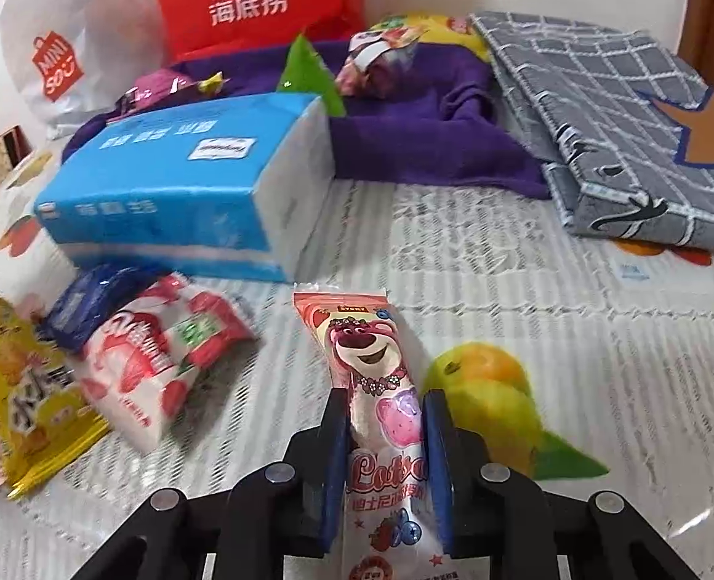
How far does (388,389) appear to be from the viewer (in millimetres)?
110

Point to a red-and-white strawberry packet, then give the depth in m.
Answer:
(157, 359), 0.120 m

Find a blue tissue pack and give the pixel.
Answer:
(183, 188)

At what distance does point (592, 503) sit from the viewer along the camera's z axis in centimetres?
5.9

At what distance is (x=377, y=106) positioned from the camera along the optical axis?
10.59 inches

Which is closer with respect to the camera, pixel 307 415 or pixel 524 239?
pixel 307 415

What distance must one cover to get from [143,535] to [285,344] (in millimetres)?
96

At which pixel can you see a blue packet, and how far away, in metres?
(91, 305), 0.141 metres

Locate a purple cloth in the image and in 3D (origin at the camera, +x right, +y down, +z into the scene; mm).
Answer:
[411,138], at (27, -80, 187)

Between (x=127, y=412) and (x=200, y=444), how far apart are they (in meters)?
0.030

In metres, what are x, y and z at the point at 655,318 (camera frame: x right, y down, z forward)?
(0.135, 0.012, 0.133)

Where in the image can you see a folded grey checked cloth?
(644, 131)

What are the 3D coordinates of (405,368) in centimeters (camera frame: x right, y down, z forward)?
(1.5, 2.4, 11.5)

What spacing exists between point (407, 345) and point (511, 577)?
9.8cm

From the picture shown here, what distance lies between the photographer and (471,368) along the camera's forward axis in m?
0.130

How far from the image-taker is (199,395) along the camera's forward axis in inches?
5.18

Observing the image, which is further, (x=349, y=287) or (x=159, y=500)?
(x=349, y=287)

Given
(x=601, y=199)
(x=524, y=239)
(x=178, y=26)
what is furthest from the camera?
(x=178, y=26)

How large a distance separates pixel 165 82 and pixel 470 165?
23.0 cm

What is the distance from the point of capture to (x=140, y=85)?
237mm

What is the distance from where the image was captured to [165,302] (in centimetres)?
14.2

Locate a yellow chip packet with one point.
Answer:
(26, 385)

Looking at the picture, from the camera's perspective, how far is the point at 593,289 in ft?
0.484
